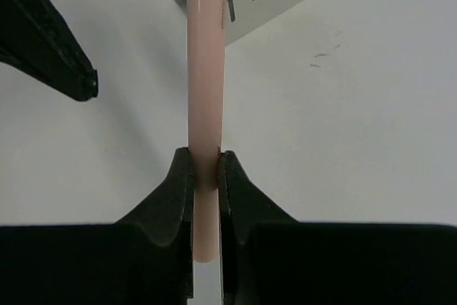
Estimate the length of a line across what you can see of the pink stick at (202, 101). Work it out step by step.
Real size ≈ 1.2 cm
Edges: (188, 101), (222, 101)
Size in the image = 222 - 188 = 34 px
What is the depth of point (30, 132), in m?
0.449
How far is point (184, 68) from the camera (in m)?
0.461
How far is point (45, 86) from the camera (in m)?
0.481
